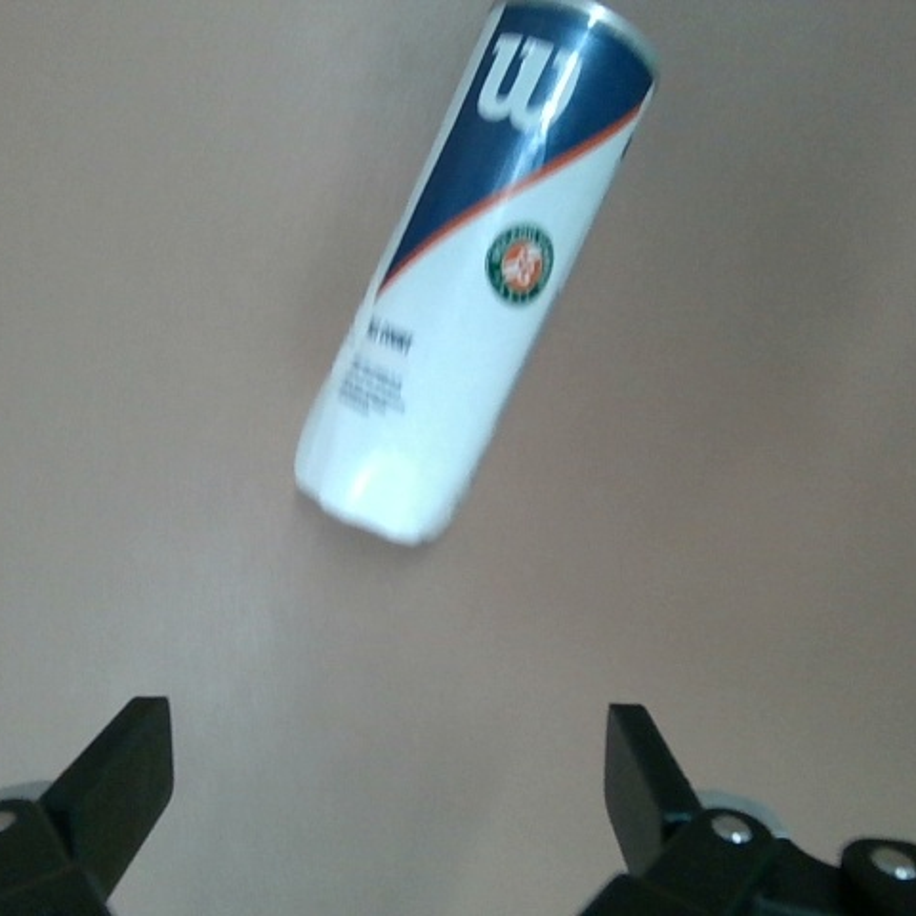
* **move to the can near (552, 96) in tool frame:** right by 0.052m, up by 0.187m, forward by 0.120m
